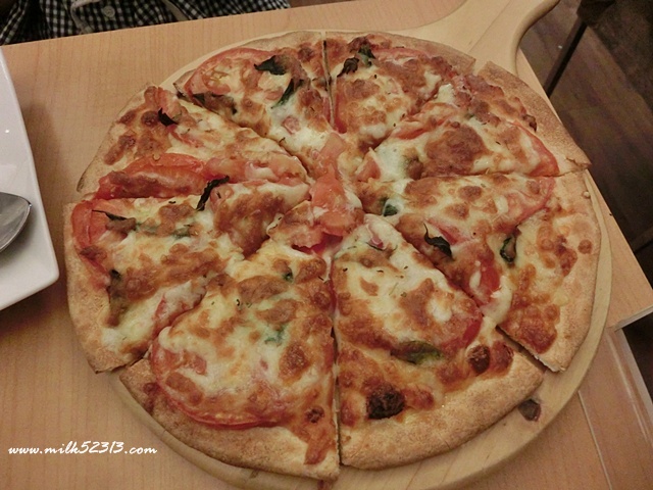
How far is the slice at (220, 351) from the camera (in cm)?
23.5
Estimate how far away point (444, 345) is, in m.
0.223
